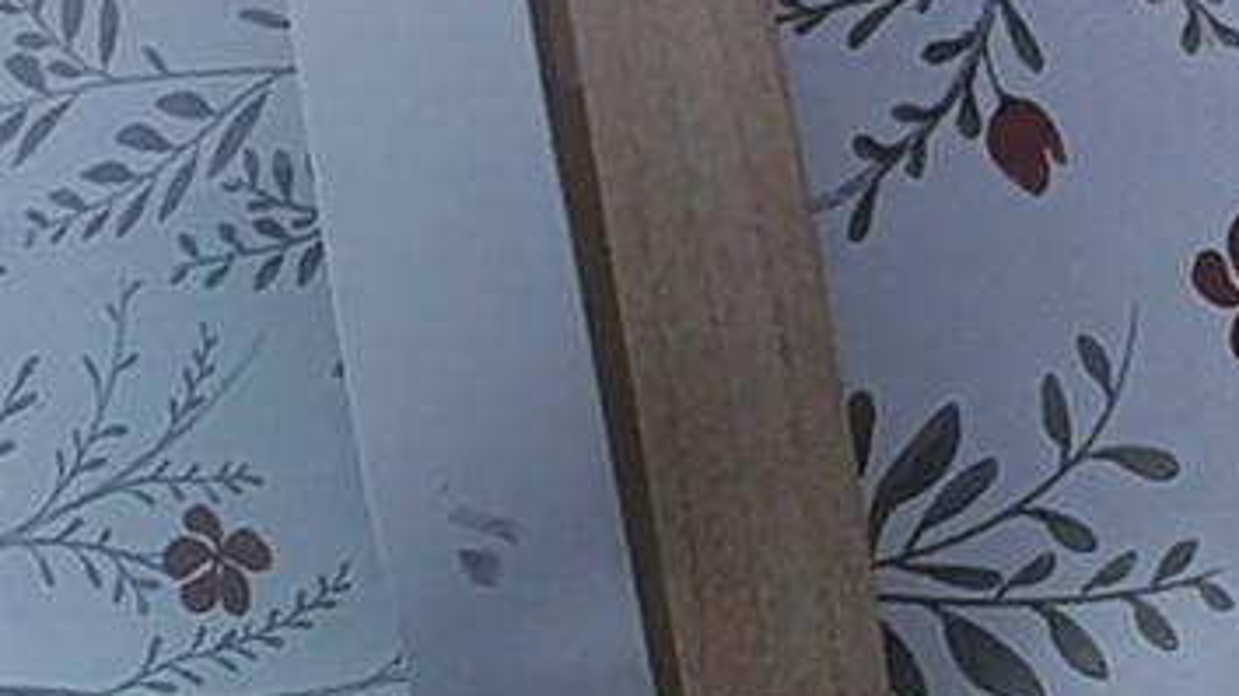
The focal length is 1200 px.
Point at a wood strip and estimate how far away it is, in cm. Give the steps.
Position in the image: (680, 145)
Opposite edges: (617, 449), (841, 408)
Size in pixels = sqrt((841 - 617)**2 + (449 - 408)**2) = 228 px
True size ~ 2.0 cm
Depth = focal length * true size / size in pixels = 1200 * 2.0 / 228 = 10.5 cm
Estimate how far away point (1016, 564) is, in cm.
12.4
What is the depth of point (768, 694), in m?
0.104
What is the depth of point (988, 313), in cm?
12.4
